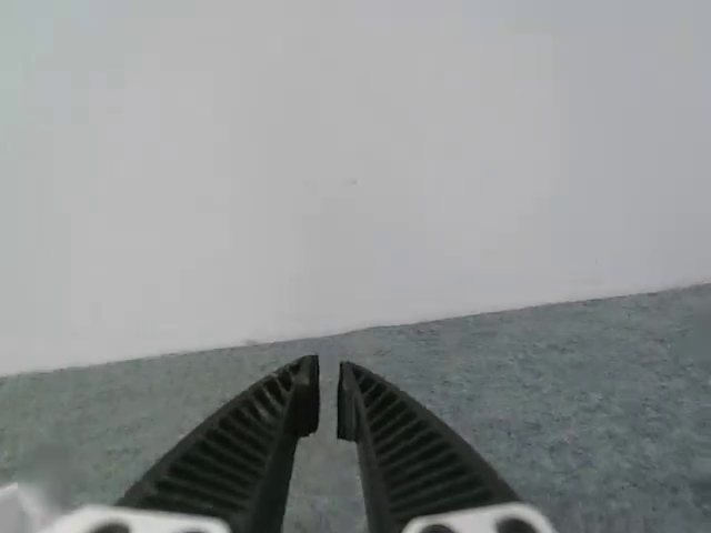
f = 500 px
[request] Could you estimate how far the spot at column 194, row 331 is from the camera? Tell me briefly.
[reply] Looks like 43.0 centimetres.
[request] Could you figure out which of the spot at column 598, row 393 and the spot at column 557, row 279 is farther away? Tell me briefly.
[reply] Probably the spot at column 557, row 279.
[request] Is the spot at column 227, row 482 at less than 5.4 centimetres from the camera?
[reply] No.
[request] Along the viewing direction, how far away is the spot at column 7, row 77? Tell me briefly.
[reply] Somewhere near 32.3 centimetres.
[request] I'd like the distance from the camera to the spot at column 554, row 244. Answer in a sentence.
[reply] The depth is 42.3 centimetres.
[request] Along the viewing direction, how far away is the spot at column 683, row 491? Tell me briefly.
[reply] Somewhere near 27.1 centimetres.
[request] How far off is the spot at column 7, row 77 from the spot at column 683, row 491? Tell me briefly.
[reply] Just about 47.7 centimetres.
